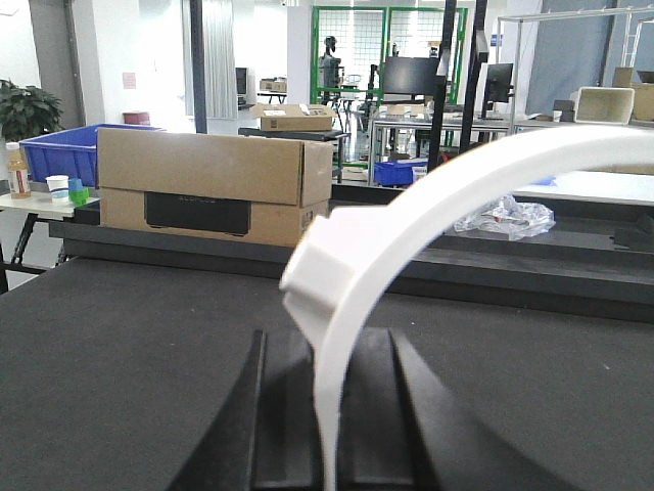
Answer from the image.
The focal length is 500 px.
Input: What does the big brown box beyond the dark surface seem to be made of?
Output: It seems to be made of cardboard.
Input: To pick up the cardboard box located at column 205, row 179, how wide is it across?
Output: 0.216 m
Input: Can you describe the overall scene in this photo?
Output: The view looks across an empty dark surface toward a bright indoor workspace with boxes, bins, monitors and tables. A leafy plant stands at the left, and a green-framed mesh partition is visible in the background. A blurry white curved object crosses the foreground on the right.
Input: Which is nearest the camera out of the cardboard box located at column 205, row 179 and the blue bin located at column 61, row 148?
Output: the cardboard box
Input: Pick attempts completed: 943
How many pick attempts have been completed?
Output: 943 pick attempts have been completed.
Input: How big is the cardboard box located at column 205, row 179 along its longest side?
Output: 0.502 m
